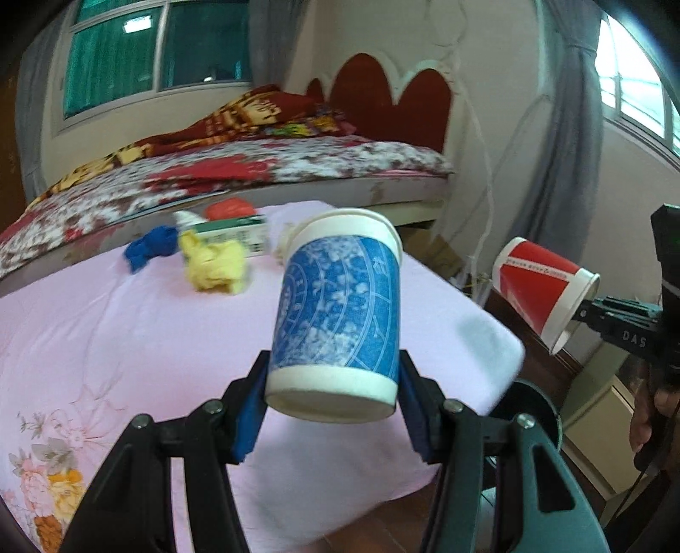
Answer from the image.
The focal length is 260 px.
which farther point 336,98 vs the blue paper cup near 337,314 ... Point 336,98
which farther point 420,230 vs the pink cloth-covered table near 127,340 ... Point 420,230
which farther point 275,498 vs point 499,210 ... Point 499,210
